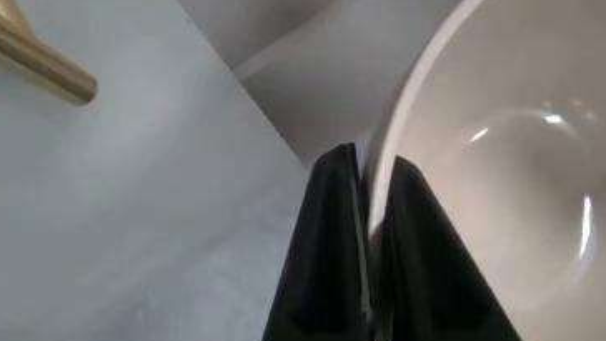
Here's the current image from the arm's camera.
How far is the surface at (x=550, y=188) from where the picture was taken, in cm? 16.3 cm
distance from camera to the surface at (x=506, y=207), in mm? 161 mm
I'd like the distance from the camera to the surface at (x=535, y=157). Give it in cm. 16.2 cm
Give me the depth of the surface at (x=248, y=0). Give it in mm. 316 mm
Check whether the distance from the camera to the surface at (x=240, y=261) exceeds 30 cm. yes
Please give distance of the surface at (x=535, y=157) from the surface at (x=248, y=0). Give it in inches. 8.1 in
